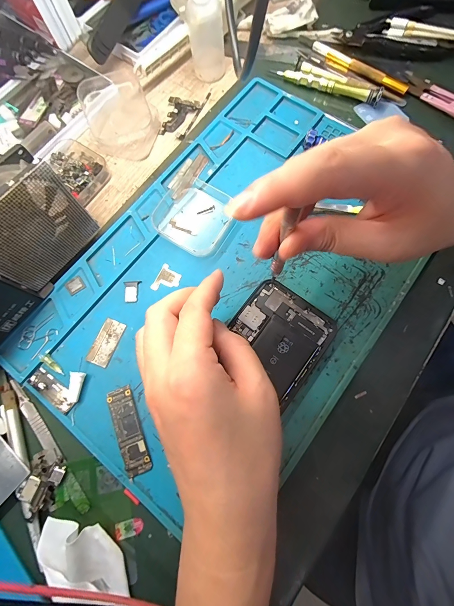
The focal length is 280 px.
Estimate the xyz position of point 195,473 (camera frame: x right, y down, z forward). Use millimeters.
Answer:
(-16, 84, 136)

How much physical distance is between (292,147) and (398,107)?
0.125 m

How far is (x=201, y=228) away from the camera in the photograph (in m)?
0.258

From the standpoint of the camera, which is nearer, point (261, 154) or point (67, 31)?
point (261, 154)

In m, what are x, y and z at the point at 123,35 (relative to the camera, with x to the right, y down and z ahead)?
(-0.122, -0.315, 0.327)

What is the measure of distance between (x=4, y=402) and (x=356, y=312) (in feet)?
0.967

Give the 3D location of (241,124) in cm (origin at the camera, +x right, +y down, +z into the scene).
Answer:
(1.5, -18.4, 28.5)

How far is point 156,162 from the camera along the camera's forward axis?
288 millimetres

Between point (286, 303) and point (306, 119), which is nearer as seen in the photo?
point (286, 303)

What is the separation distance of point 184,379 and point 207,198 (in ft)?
0.611

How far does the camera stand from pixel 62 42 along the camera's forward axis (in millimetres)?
314

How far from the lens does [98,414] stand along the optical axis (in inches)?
8.59

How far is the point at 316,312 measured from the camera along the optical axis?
23.1 cm

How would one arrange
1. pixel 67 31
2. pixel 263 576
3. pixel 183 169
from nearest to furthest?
1. pixel 263 576
2. pixel 183 169
3. pixel 67 31

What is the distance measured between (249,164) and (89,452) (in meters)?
0.290

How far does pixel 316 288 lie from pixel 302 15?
1.022 feet

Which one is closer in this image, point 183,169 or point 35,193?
point 35,193

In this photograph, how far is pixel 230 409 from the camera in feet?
0.454

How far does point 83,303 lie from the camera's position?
24.0cm

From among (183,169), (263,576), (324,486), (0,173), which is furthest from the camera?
(183,169)

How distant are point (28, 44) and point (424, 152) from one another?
0.413 meters

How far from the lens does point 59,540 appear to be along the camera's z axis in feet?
0.626

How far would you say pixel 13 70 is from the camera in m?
0.293
